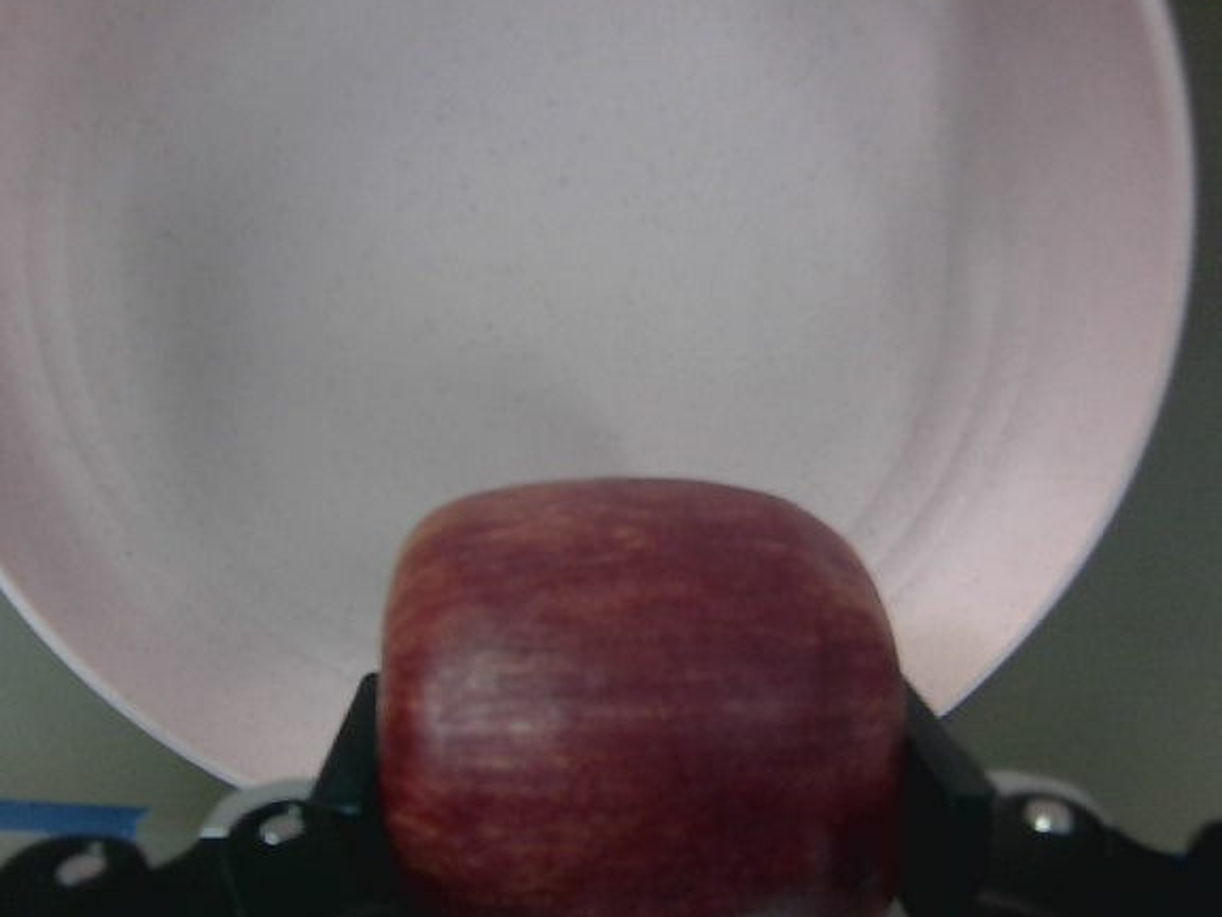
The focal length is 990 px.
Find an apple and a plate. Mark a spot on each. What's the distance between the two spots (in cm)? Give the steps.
Apple: pixel (643, 718), depth ≈ 11.4 cm
Plate: pixel (262, 266), depth ≈ 17.0 cm
Difference across the image ≈ 8.8 cm
Depth difference = 17.0 - 11.4 = 5.6 cm
Total distance = √(difference across the image² + depth difference²) = √(8.8² + 5.6²) = 10.4 cm
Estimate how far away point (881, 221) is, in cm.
16.5
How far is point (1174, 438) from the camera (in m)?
0.187
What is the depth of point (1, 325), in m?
0.163
